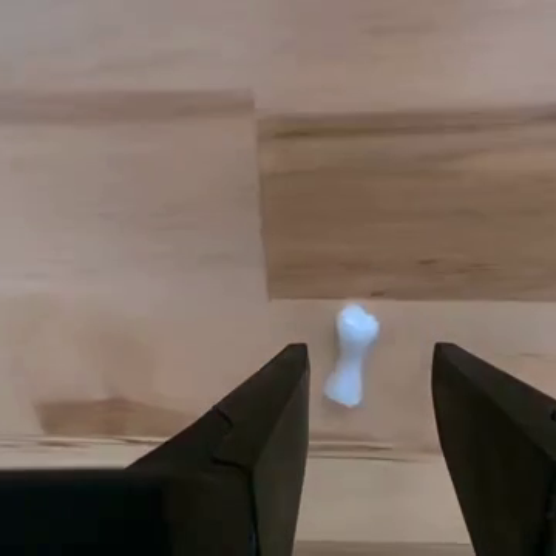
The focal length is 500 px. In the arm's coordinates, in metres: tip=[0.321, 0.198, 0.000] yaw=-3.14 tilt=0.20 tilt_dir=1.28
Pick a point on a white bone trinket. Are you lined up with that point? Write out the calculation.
White bone trinket: pixel (352, 354)
Spot straight below the gripper: (378, 339)
Gap right in the image ~ -0.006 m
Gap up in the image ~ -0.005 m
Image right, in the arm's axes = (cos(yaw), sin(yaw)) = (cos(-3.14), sin(-3.14)) = (-1.000, -0.002)
Image up, in the arm's axes = (-sin(yaw), cos(yaw)) = (0.002, -1.000)
Move = gap right * image right + gap up * image up = -0.006 * (-1.000, -0.002) + (-0.005) * (0.002, -1.000) = (0.006, 0.005) m
New position = tip + move = (0.321, 0.198) + (0.006, 0.005) = (0.327, 0.203) m
Distance to move = sqrt(0.006**2 + 0.005**2) = 0.008 m
Lined up (within 0.02 m)? 0.008 < 0.02, so yes
